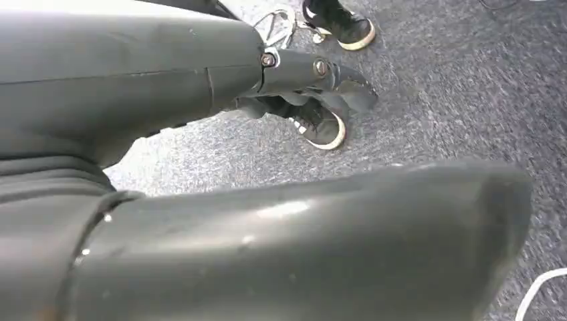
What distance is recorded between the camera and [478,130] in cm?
48.0

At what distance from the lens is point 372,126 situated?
60.0 cm

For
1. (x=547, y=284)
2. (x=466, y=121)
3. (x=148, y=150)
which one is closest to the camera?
(x=547, y=284)

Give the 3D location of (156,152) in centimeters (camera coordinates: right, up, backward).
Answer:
(-49.0, 4.9, -104.6)

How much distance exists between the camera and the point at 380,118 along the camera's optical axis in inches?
23.38

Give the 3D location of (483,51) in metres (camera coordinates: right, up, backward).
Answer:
(0.347, 0.205, -0.514)

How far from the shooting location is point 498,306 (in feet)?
1.307

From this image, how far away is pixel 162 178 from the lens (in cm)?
96.9

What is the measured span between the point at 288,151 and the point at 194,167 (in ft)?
1.154

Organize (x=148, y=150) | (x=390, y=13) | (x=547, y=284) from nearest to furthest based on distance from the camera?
(x=547, y=284)
(x=390, y=13)
(x=148, y=150)

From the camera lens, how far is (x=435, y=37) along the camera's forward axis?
574mm

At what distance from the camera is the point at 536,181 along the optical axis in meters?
0.416

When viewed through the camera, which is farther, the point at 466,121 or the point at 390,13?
the point at 390,13

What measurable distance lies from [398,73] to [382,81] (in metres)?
0.035

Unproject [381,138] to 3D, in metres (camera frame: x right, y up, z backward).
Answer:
(0.183, 0.054, -0.579)

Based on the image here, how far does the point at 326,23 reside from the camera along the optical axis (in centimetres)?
69.3

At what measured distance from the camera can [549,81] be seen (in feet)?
1.455

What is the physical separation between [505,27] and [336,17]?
1.119 feet

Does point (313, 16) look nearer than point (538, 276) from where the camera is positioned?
No

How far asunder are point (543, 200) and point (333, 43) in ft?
1.777

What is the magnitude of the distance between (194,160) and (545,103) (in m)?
0.837

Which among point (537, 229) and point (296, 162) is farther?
point (296, 162)

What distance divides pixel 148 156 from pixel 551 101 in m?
1.126
